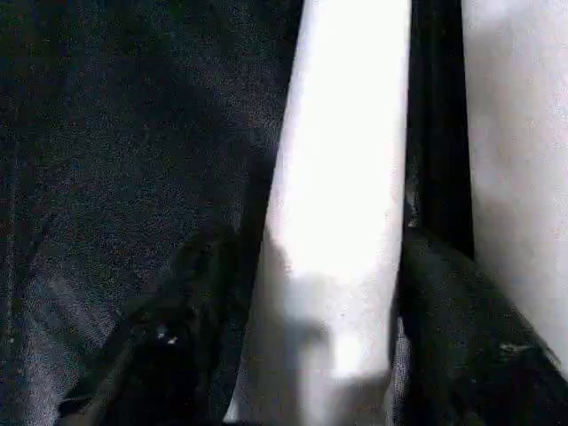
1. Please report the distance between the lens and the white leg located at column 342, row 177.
9cm.
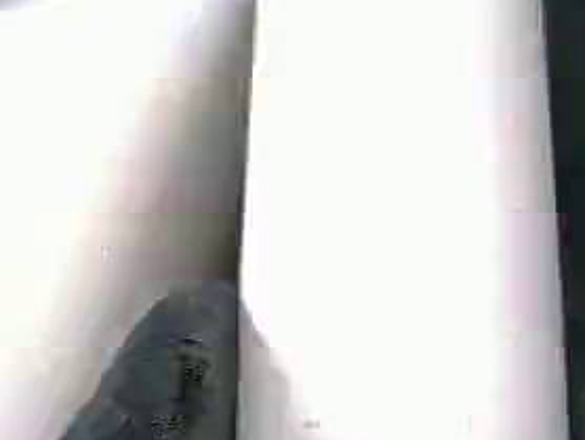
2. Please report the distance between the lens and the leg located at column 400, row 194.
9cm.
